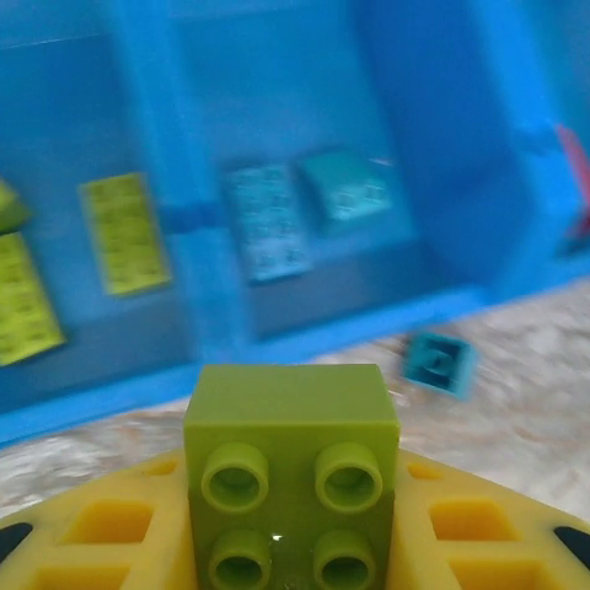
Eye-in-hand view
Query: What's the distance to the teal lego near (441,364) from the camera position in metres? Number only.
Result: 0.281
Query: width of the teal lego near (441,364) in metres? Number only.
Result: 0.042
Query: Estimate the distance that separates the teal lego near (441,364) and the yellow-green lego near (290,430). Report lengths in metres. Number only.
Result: 0.232
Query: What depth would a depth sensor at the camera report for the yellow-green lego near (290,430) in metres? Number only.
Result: 0.069
